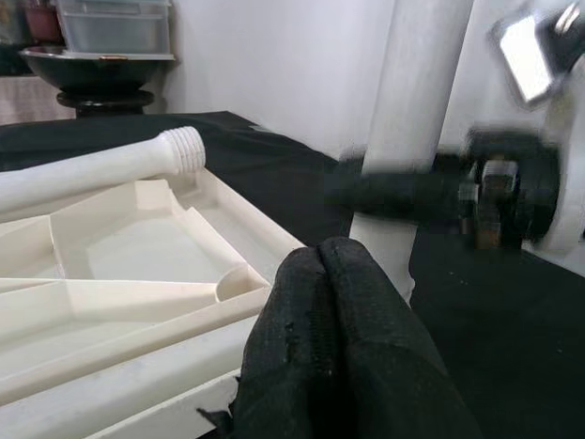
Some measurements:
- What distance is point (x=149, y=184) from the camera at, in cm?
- 37.9 centimeters.
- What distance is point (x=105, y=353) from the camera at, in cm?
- 19.3 centimeters.
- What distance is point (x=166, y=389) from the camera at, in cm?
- 17.8 centimeters.
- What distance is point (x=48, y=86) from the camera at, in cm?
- 106.1 centimeters.
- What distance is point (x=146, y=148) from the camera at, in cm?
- 37.5 centimeters.
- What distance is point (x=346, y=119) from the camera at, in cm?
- 57.8 centimeters.
